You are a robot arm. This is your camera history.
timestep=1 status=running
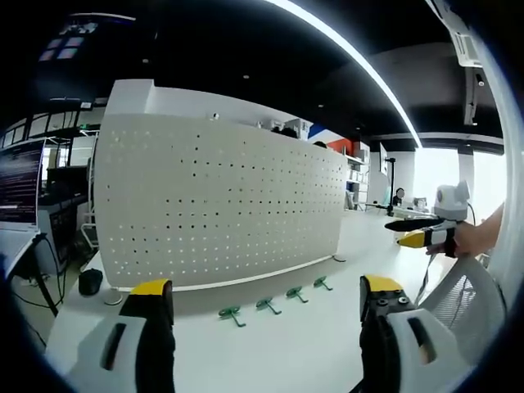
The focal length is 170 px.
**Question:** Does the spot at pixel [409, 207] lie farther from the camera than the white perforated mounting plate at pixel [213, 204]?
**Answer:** yes

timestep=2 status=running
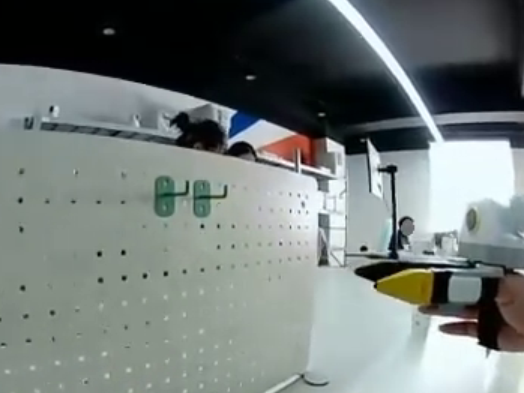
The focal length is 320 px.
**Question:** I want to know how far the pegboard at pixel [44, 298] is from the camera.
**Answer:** 0.7 ft

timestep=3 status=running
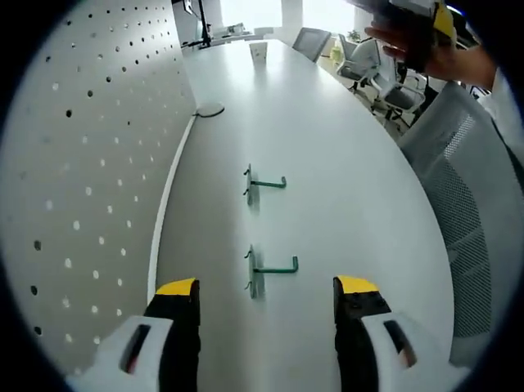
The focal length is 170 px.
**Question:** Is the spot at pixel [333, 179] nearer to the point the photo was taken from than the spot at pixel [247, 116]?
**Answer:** yes

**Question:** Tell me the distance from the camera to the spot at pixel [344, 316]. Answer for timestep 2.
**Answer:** 3.1 ft

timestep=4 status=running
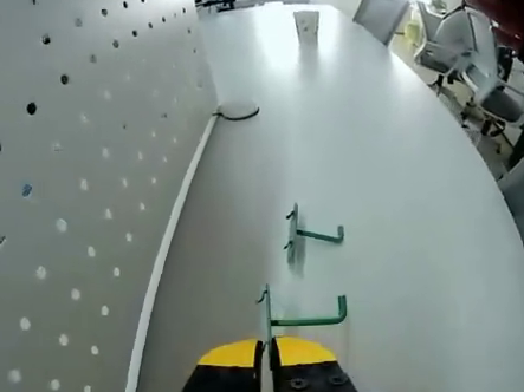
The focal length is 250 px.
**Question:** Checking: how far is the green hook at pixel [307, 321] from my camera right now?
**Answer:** 0.5 ft

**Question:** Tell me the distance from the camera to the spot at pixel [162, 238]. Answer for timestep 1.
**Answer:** 1.0 ft

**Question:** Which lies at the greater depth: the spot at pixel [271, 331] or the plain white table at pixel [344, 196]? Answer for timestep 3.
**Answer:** the plain white table at pixel [344, 196]

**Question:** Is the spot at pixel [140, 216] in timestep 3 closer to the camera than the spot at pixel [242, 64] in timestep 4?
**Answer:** yes

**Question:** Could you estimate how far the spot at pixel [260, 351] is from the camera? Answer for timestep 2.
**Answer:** 1.4 ft

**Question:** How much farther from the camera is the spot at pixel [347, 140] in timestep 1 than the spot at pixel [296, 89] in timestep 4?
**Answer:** 13.2 ft

